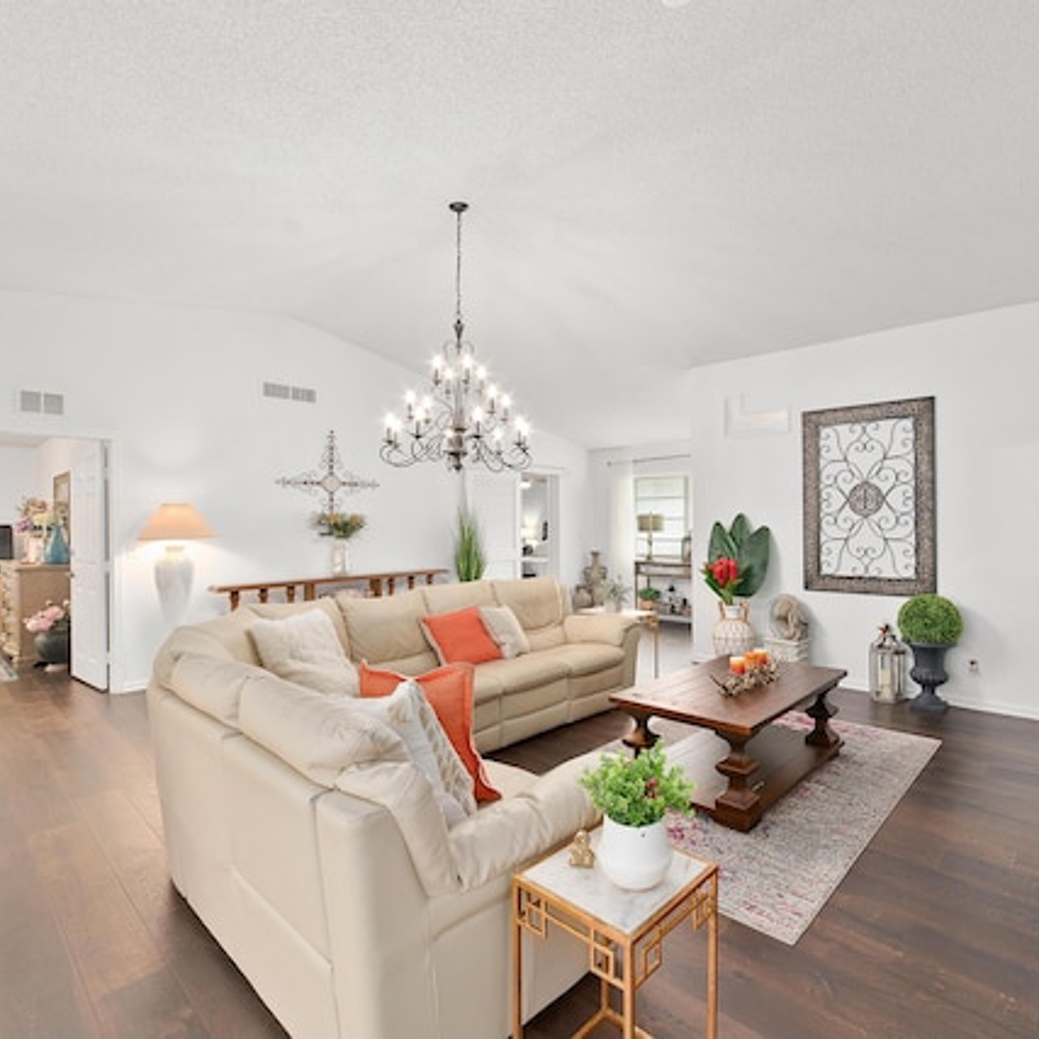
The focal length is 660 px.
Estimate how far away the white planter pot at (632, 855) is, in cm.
149.1
